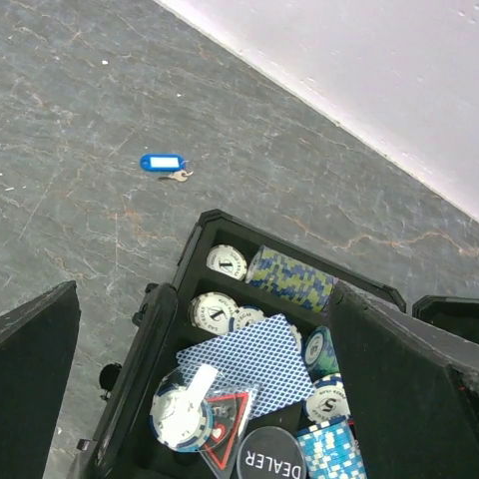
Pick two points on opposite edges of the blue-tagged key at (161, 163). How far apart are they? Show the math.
Real size ≈ 4.8 cm
Opposite edges: (140, 163), (185, 163)
Size in the image = 185 − 140 = 45 px
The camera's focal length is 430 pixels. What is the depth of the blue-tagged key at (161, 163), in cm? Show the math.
Depth = focal length × real size / size in the image = 430 × 4.8 / 45 = 45.9 cm
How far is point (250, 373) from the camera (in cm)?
31.1
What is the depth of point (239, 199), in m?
0.47
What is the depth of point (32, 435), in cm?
10.8
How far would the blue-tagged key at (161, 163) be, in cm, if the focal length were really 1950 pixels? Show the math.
Depth = focal length × real size / size in the image = 1950 × 4.8 / 45 = 208.0 cm
